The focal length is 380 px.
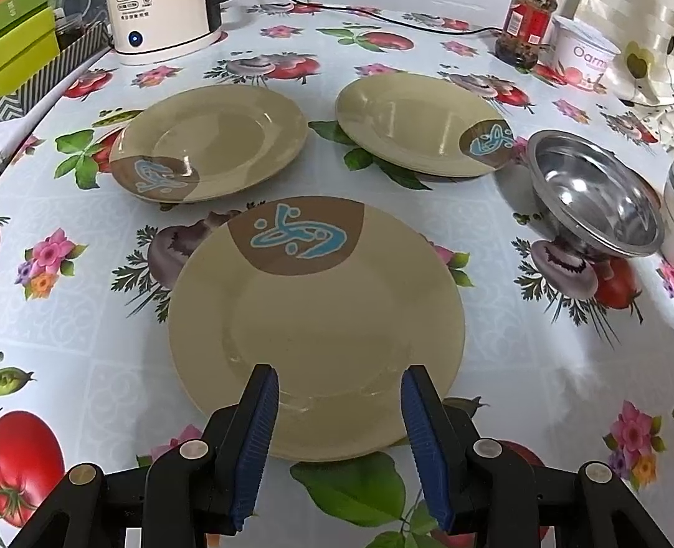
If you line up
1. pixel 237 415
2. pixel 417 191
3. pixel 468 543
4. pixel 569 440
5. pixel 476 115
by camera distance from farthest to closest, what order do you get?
1. pixel 476 115
2. pixel 417 191
3. pixel 569 440
4. pixel 468 543
5. pixel 237 415

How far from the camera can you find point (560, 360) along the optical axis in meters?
0.192

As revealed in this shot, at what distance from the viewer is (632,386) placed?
183 millimetres

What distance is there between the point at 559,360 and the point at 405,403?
5.31 inches

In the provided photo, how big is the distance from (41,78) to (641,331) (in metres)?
0.660

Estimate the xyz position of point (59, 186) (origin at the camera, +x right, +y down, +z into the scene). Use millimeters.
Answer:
(-223, -71, 244)

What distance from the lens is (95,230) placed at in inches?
8.72

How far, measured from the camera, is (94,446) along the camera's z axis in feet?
0.486

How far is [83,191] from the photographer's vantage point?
0.241 m

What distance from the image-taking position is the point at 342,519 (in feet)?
0.470

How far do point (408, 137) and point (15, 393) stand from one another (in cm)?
32.8

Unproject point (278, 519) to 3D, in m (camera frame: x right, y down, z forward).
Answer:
(-0.025, 0.107, 0.141)

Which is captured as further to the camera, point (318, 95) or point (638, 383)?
point (318, 95)

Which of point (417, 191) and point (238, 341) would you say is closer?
point (238, 341)

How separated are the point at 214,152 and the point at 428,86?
204mm

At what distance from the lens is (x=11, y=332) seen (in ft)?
0.571

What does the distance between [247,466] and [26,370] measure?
18.2 cm

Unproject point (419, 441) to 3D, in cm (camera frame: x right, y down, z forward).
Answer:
(2.2, 4.4, 9.3)

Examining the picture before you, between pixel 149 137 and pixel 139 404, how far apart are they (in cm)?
20.2

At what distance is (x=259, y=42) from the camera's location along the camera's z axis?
0.406m

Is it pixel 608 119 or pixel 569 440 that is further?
pixel 608 119

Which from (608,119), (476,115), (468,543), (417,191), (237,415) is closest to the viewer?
(237,415)

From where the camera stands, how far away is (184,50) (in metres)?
0.375
